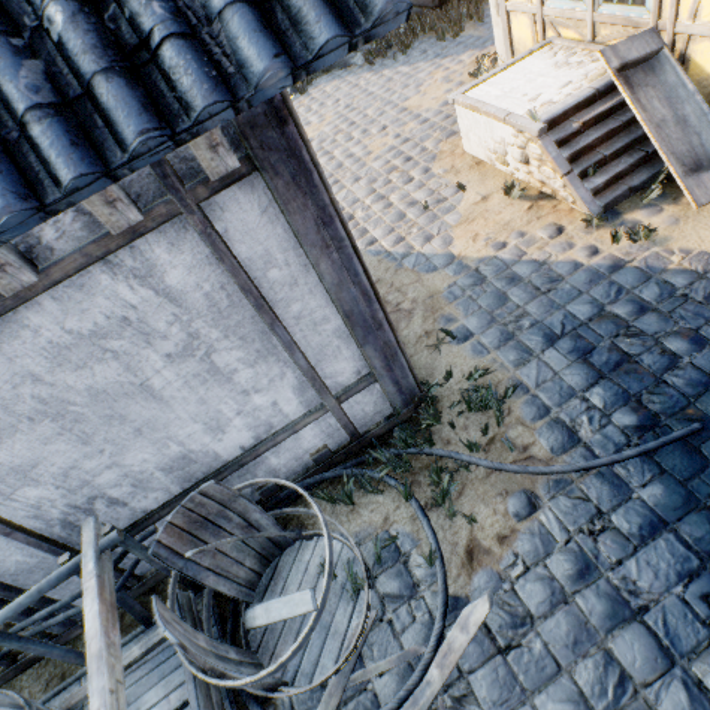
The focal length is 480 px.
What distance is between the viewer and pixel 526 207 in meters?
5.08

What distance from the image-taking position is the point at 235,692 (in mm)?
3248

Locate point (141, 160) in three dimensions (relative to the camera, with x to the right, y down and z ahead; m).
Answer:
(-0.57, -0.52, 1.28)

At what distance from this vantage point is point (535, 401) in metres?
3.68

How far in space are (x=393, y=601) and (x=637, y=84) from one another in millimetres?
5276

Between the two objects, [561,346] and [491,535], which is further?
[561,346]

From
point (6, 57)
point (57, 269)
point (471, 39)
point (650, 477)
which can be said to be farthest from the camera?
point (471, 39)

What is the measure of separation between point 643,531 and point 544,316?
1868 millimetres

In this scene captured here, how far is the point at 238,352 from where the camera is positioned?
2.94 m

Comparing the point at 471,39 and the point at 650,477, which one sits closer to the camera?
the point at 650,477

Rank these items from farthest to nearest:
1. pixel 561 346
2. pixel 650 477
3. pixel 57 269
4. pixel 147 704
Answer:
pixel 561 346 > pixel 147 704 > pixel 650 477 > pixel 57 269

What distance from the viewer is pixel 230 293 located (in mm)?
2670

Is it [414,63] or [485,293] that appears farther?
[414,63]

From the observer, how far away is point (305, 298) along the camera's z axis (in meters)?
2.89

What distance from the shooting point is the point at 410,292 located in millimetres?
4920

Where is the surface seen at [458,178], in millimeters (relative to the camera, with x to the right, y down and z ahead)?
(1318, -2252, 5875)

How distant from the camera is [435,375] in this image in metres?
4.16

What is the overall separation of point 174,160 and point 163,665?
3227 mm

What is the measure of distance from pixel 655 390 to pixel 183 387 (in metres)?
3.23

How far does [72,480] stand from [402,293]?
10.6ft

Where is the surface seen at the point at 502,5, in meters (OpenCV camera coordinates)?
(2.06, -4.86, 6.22)

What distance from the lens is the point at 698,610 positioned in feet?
8.54

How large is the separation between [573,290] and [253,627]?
141 inches
